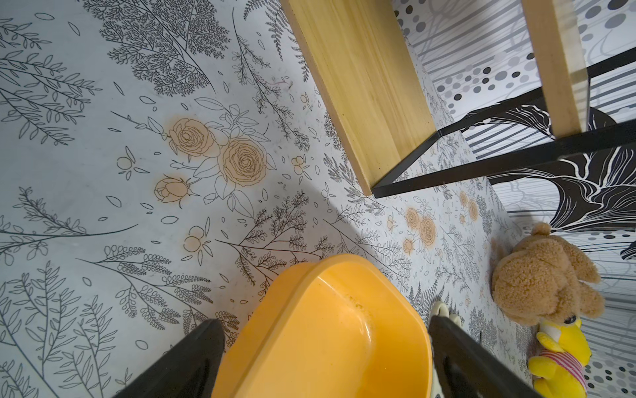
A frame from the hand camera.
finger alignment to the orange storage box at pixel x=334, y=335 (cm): 1 right, then 12 down
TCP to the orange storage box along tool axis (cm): 7
